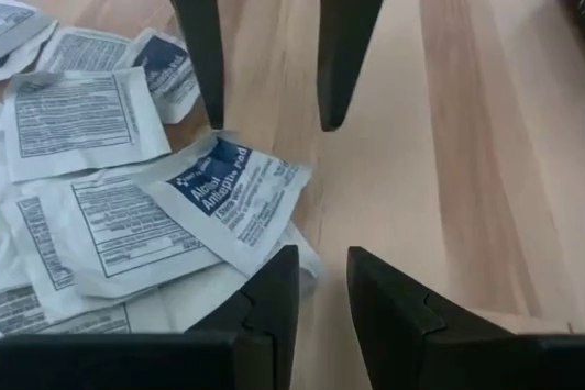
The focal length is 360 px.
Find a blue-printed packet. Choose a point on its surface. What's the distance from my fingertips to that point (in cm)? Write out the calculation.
Where the fingertips would meet: at (324, 259), depth: about 10.9 cm
Blue-printed packet: at (221, 186), depth: about 12.5 cm
Ahead = object depth - fingertip depth = 12.5 - 10.9 = 1.6 cm
Right of the fingertips: about -3.4 cm
Down from the fingertips: about -2.3 cm
Straight-line distance = sqrt(ahead^2 + right^2 + down^2) = sqrt(1.6^2 + (-3.4)^2 + (-2.3)^2) = 4.4 cm
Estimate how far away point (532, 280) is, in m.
0.12
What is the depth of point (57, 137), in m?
0.12
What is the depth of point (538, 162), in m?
0.15
